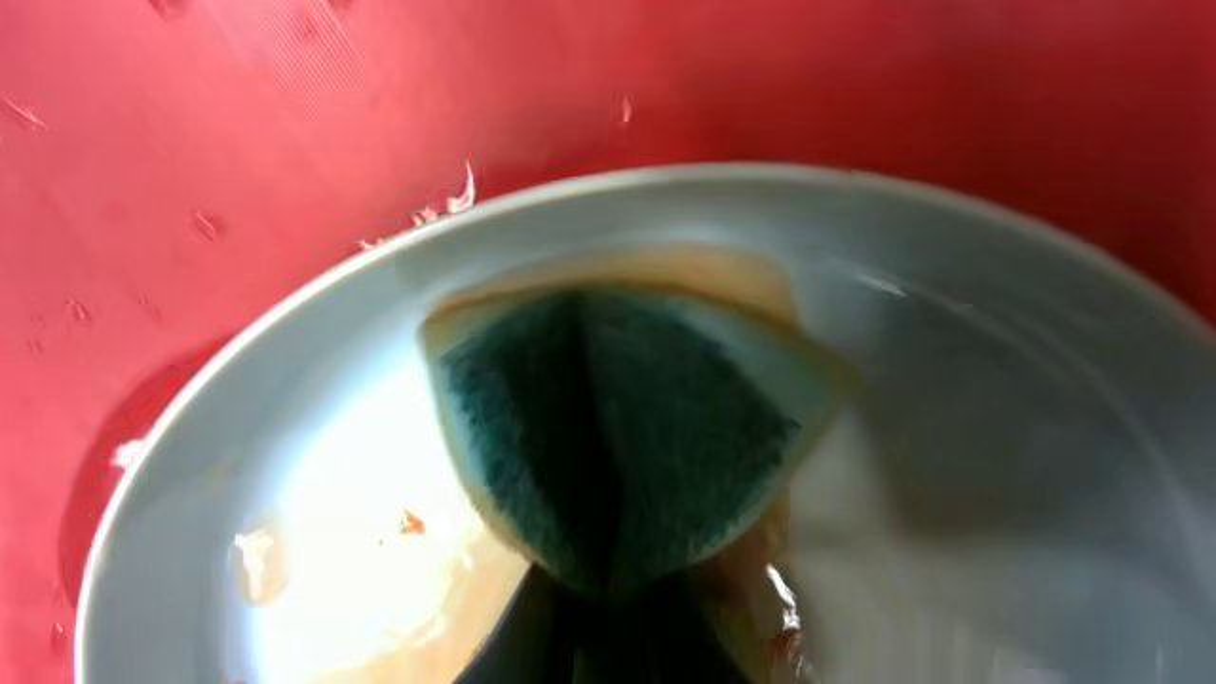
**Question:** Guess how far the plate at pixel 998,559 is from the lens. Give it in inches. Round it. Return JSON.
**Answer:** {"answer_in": 4}

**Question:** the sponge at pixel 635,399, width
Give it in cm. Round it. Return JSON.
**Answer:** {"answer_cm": 4}

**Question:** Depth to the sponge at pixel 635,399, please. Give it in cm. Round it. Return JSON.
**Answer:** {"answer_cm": 8}

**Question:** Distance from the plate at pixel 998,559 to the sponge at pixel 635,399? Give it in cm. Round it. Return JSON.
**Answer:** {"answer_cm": 7}

